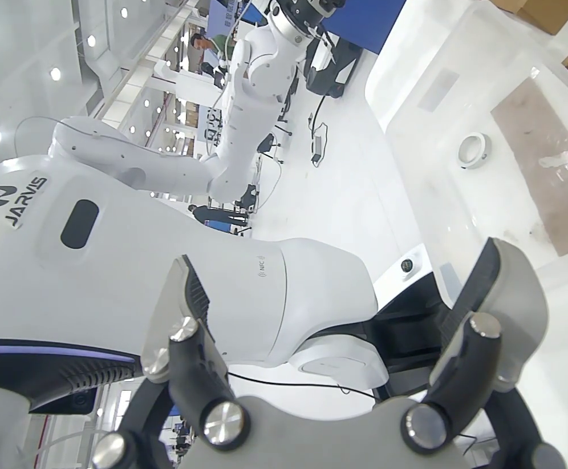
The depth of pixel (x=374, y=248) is 5.4 ft.
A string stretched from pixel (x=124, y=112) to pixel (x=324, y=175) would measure 14.1 ft.
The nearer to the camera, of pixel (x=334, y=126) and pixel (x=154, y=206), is pixel (x=154, y=206).
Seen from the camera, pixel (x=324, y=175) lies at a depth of 8.2 ft.
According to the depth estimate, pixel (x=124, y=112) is 16.4 ft from the camera.
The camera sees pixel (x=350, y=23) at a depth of 4.0 ft.
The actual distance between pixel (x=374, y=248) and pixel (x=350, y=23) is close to 3.9 ft.
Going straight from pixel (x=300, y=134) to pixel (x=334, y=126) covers 2.8 ft.
